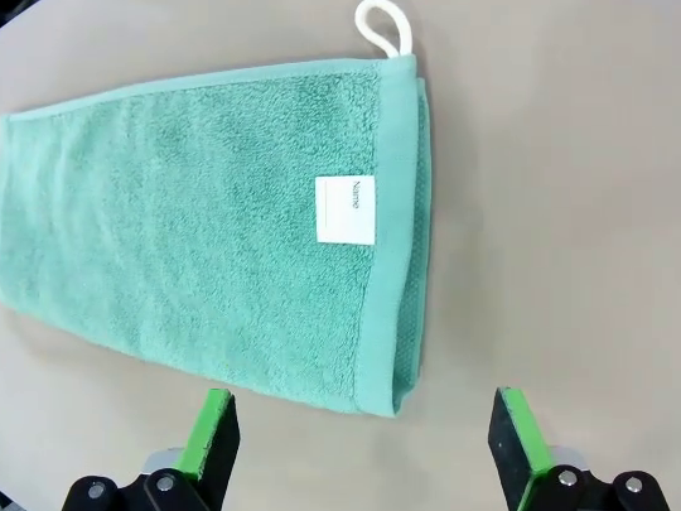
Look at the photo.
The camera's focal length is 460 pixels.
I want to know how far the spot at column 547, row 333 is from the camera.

19.9 centimeters, roughly.

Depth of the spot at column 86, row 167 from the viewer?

It's roughly 27.6 centimeters from the lens.

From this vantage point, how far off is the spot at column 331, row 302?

The depth is 22.0 centimeters.

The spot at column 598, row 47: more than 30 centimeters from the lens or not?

no

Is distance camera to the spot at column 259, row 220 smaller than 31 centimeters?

yes

